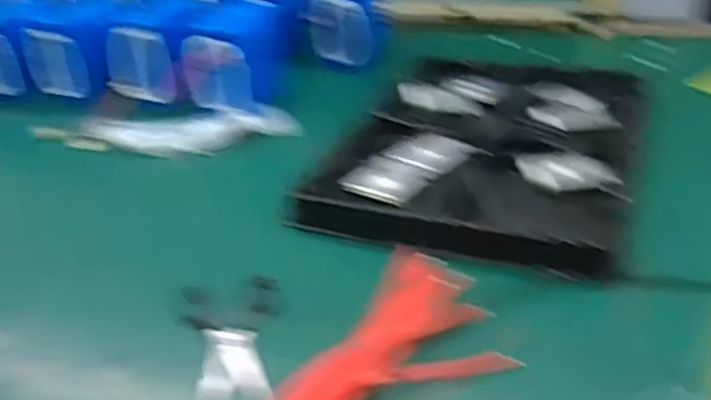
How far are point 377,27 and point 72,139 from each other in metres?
0.538

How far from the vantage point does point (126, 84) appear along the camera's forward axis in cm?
104.6

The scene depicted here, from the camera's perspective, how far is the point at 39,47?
1.061 metres

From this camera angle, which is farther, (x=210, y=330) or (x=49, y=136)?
(x=49, y=136)

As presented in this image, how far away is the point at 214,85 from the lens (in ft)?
3.189

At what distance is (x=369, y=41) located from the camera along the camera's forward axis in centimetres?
113.6

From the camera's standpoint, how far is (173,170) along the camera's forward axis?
887 millimetres

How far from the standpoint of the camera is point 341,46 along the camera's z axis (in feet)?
3.760

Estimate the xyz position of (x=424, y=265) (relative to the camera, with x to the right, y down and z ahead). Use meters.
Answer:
(0.066, 0.063, 0.654)

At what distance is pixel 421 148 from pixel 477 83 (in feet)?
0.640

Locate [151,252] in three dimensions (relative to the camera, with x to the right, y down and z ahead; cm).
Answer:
(-23.8, 6.1, 79.1)

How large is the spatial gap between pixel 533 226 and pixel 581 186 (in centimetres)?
10.7

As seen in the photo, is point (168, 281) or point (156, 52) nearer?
point (168, 281)

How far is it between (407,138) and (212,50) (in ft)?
0.989

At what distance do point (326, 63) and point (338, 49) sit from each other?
0.032 m

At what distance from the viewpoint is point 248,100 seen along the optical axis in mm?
997

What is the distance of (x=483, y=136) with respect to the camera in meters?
0.862

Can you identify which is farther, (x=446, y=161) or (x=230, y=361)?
(x=446, y=161)

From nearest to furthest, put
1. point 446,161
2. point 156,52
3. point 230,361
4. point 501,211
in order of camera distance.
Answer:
point 230,361 → point 501,211 → point 446,161 → point 156,52

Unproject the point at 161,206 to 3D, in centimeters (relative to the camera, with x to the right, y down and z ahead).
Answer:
(-23.9, 0.8, 83.8)

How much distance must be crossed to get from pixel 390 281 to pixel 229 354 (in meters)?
0.170

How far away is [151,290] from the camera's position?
0.763m

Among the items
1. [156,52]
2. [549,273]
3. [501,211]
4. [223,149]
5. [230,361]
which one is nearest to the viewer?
[230,361]
